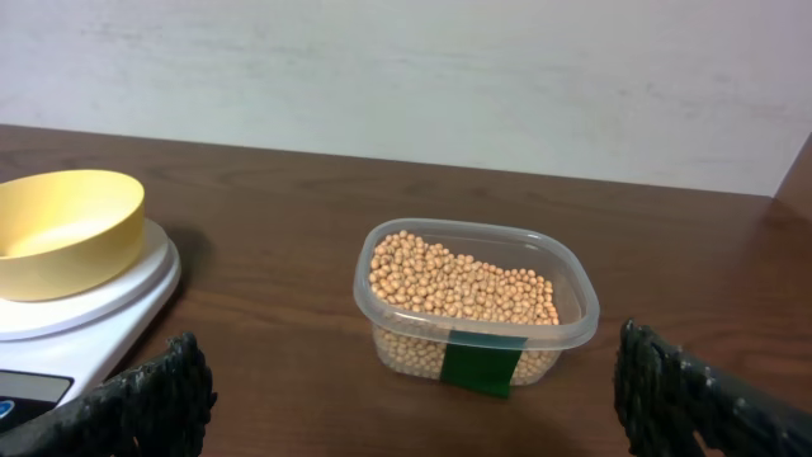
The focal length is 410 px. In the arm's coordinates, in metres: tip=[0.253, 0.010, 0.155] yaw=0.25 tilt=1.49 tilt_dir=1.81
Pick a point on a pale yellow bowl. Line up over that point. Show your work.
Pale yellow bowl: pixel (71, 211)
Going straight down, the gripper lands: below the picture
Offset right in the picture ≈ -0.259 m
Offset up in the picture ≈ 0.224 m
Picture right, in the arm's axes = (cos(yaw), sin(yaw)) = (cos(0.25), sin(0.25)) = (0.969, 0.247)
Picture up, in the arm's axes = (-sin(yaw), cos(yaw)) = (-0.247, 0.969)
Move = offset right * picture right + offset up * picture up = -0.259 * (0.969, 0.247) + 0.224 * (-0.247, 0.969) = (-0.306, 0.153) m
New position = tip + move = (0.253, 0.010) + (-0.306, 0.153) = (-0.053, 0.163) m
Distance to move = sqrt((-0.306)^2 + 0.153^2) = 0.342 m
Lined up to begin with (within 0.02 m)? 0.342 >= 0.02, so no
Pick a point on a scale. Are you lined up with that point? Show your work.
Scale: pixel (69, 335)
Going straight down, the gripper lands: below the picture
Offset right in the picture ≈ -0.210 m
Offset up in the picture ≈ 0.132 m
Picture right, in the arm's axes = (cos(yaw), sin(yaw)) = (cos(0.25), sin(0.25)) = (0.969, 0.247)
Picture up, in the arm's axes = (-sin(yaw), cos(yaw)) = (-0.247, 0.969)
Move = offset right * picture right + offset up * picture up = -0.210 * (0.969, 0.247) + 0.132 * (-0.247, 0.969) = (-0.236, 0.076) m
New position = tip + move = (0.253, 0.010) + (-0.236, 0.076) = (0.017, 0.086) m
Distance to move = sqrt((-0.236)^2 + 0.076^2) = 0.248 m
Lined up (within 0.02 m)? 0.248 >= 0.02, so no
